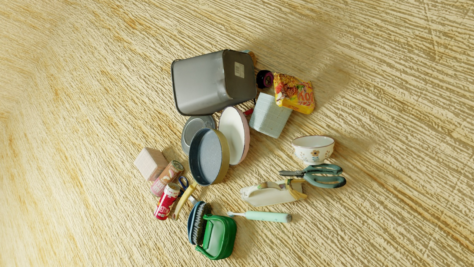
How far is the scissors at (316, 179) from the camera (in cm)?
86.5
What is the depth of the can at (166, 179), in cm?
127.4
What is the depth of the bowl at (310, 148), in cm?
91.7
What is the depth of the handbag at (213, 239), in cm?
105.4
